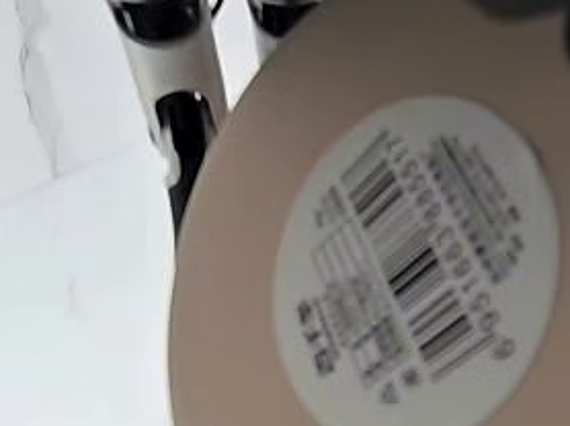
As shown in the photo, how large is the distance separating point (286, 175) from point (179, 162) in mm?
37

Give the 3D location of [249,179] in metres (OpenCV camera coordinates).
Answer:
(-0.005, -0.005, 0.106)

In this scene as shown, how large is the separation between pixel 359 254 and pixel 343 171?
13 millimetres

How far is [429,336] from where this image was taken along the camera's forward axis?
0.079 m

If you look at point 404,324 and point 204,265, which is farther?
point 204,265

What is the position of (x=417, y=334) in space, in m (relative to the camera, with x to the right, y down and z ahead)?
(0.017, 0.016, 0.080)

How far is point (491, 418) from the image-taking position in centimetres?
7.2

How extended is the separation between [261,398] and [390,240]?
32 mm

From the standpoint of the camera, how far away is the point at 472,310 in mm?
76

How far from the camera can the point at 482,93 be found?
0.080 m

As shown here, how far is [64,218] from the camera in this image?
903mm

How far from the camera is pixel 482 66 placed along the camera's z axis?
0.080 meters

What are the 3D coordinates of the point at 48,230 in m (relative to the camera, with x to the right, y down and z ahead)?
(-0.292, 0.027, 0.882)

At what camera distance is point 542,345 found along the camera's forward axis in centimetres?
6.9

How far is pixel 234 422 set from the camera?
9.9 centimetres

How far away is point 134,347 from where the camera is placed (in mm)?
834

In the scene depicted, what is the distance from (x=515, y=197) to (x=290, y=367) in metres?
0.042

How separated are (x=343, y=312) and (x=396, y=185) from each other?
1.9cm

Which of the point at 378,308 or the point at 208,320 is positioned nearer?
the point at 378,308

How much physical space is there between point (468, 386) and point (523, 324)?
11 mm

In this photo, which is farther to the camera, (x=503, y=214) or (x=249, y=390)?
(x=249, y=390)
